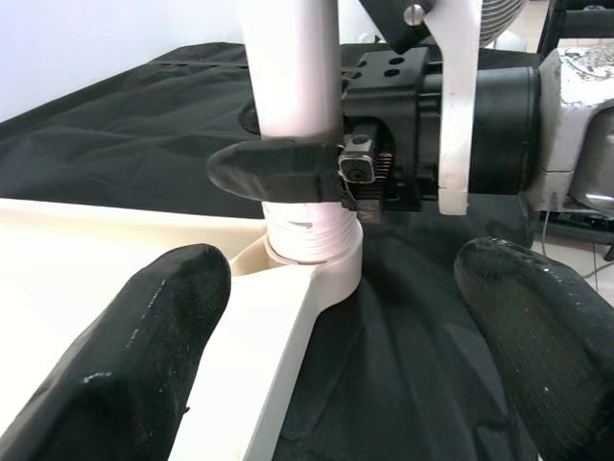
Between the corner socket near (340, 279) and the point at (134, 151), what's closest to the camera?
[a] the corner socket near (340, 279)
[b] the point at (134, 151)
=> [a] the corner socket near (340, 279)
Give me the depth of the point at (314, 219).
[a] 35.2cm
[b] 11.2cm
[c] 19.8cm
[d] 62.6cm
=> [c] 19.8cm
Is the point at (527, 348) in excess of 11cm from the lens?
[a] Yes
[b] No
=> [b] No
